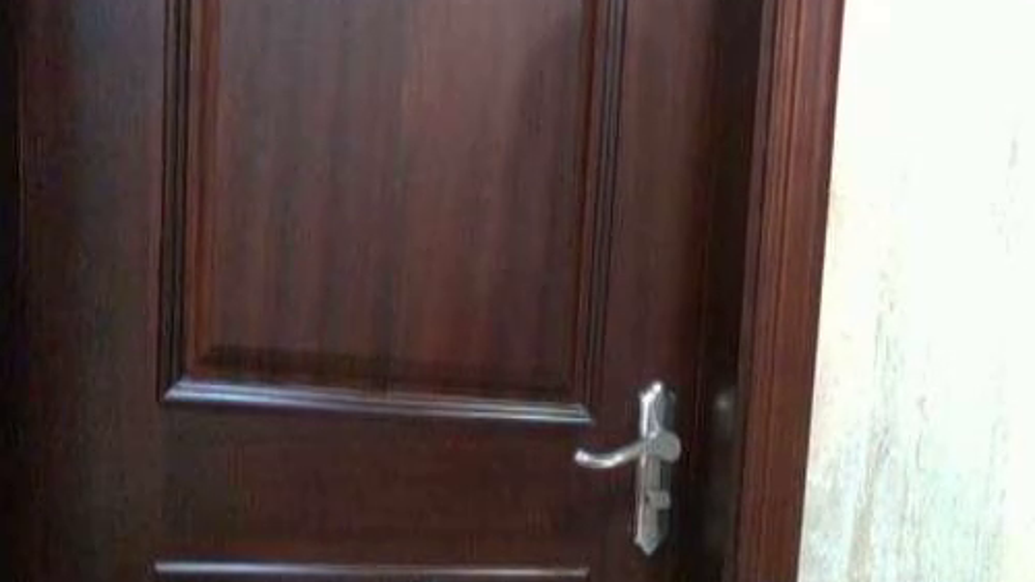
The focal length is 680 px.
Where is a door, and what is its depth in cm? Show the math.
Pixel: (394, 284)
Edge pixels: (24, 366), (697, 368)
Apparent span = √((697 - 24)² + (368 - 366)²) = 673 px
Physical span ≈ 71.9 cm
Distance = focal length × physical span / apparent span = 680 × 71.9 / 673 = 72.6 cm
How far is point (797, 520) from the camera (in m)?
0.73
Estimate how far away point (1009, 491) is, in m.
0.81
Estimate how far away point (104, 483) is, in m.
0.70
